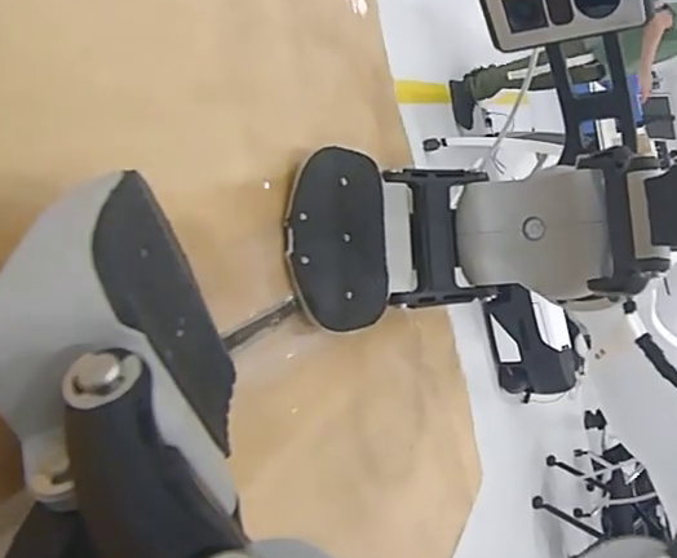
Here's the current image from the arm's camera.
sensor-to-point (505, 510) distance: 283.9cm
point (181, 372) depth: 9.6cm
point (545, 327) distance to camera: 271.3cm
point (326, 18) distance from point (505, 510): 294.6cm
